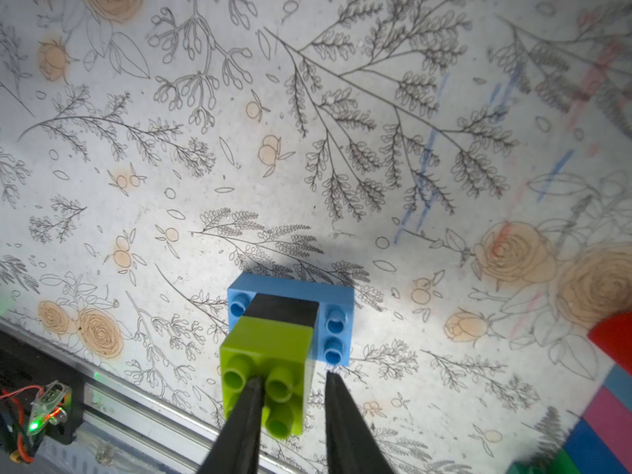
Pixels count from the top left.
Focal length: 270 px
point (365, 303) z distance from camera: 14.4 cm
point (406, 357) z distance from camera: 14.9 cm
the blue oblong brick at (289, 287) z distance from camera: 13.6 cm
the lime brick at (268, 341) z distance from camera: 9.9 cm
